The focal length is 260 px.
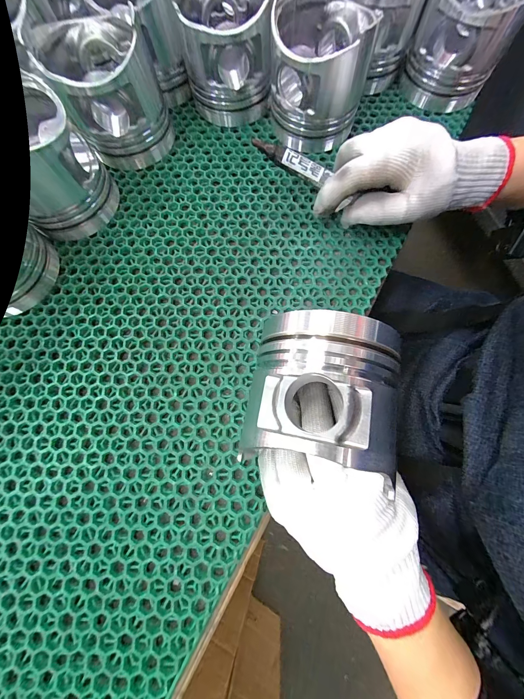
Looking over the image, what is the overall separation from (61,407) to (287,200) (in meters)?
0.281

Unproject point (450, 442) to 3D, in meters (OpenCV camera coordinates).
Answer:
(0.183, 0.089, 0.248)

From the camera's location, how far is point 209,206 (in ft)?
0.861

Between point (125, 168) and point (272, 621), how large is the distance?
3.211 ft

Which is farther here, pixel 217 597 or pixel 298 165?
pixel 298 165

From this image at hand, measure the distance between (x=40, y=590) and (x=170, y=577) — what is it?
9.1 cm

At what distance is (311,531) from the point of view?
0.568 ft

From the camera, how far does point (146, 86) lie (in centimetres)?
23.8

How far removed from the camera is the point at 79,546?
0.194 m

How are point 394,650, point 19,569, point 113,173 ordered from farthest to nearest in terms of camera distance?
point 113,173, point 19,569, point 394,650

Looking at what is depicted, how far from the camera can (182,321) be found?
9.18 inches

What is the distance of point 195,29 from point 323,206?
7.12 inches

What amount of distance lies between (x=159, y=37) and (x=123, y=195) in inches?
5.92

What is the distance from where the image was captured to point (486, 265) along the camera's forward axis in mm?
717

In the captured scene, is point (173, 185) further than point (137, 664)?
Yes

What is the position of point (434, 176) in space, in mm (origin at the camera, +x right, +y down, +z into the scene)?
(135, -136, 198)

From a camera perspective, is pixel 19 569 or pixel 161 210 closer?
pixel 19 569

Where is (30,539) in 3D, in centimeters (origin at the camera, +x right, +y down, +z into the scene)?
(-17.0, 13.9, 19.6)

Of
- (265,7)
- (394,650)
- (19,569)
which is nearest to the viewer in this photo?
(394,650)

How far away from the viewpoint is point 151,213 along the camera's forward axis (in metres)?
0.262

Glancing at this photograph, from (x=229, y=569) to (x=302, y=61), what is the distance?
39.2 centimetres

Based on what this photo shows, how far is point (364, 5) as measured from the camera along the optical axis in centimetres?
22.0

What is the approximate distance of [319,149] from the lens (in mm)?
271
